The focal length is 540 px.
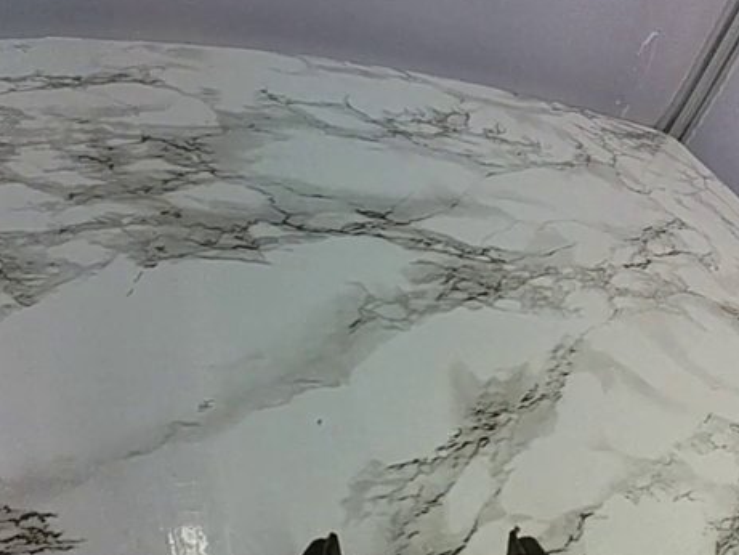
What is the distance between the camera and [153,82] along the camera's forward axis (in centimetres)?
28.2

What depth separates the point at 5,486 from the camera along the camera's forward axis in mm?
111

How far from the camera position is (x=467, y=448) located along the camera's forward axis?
0.161 meters

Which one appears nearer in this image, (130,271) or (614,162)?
(130,271)

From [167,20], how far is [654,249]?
0.366 meters

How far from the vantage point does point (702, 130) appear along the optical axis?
54.6 centimetres

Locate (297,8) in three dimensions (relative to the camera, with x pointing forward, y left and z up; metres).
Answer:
(0.370, 0.057, 0.200)

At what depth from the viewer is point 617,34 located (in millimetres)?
462

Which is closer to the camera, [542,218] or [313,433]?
[313,433]

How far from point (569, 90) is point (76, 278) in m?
0.484

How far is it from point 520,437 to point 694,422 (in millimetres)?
92

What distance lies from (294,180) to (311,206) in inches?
0.80

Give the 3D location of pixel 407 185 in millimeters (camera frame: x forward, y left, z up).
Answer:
(269, -19, 46)

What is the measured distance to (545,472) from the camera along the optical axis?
161 mm

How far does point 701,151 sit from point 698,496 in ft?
1.728

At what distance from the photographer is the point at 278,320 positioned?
18.1 centimetres

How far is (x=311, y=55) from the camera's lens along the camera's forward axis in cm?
37.2

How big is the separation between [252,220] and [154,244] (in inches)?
1.67

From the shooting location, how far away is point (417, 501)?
5.65 inches

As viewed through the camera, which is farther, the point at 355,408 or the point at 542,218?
the point at 542,218

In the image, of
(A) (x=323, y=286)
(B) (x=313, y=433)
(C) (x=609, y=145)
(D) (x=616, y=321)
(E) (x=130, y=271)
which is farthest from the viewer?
(C) (x=609, y=145)

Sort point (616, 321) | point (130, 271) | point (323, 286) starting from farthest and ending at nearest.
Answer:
point (616, 321) → point (323, 286) → point (130, 271)

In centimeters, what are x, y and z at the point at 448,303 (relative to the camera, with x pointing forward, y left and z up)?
(21.0, -3.1, -1.0)
